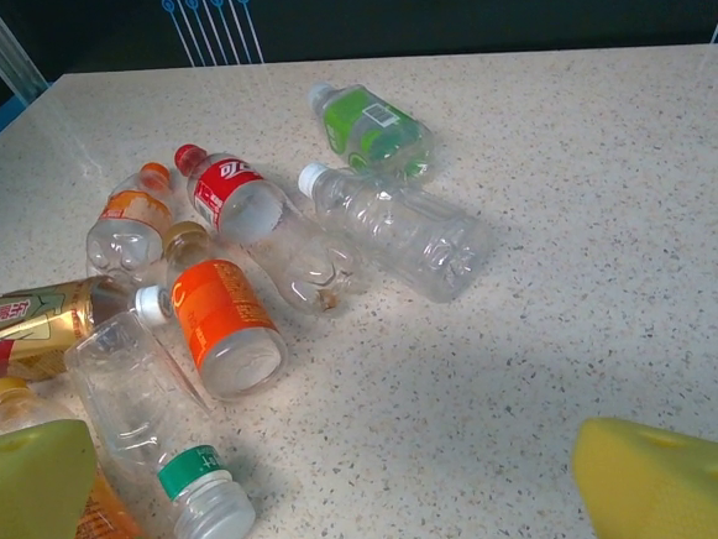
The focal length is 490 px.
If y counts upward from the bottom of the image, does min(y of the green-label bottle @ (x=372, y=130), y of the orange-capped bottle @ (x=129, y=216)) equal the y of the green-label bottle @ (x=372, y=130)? No
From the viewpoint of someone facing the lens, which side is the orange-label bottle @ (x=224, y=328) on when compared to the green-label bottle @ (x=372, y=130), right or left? Right
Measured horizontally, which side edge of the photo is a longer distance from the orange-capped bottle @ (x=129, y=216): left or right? Right
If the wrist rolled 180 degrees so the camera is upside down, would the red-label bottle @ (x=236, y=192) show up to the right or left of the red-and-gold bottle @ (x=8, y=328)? Left
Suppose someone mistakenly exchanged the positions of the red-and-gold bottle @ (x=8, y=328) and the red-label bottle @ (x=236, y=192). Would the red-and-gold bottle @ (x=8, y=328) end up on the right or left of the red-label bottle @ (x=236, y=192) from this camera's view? Right
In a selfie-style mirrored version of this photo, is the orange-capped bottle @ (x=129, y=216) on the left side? No
